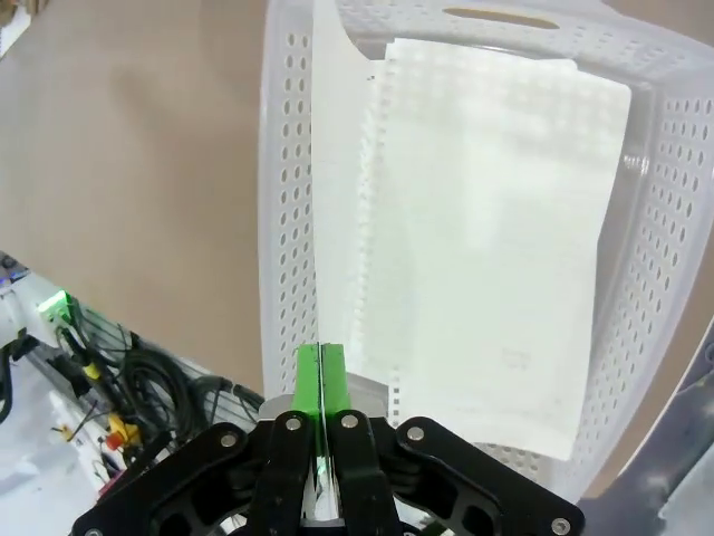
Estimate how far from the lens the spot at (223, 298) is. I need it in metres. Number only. 0.343
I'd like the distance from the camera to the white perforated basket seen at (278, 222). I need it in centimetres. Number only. 21.4
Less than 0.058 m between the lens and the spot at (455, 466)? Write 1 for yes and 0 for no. 0
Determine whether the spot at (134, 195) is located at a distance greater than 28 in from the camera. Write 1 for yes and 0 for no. 0
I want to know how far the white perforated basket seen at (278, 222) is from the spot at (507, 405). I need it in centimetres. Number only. 19.9
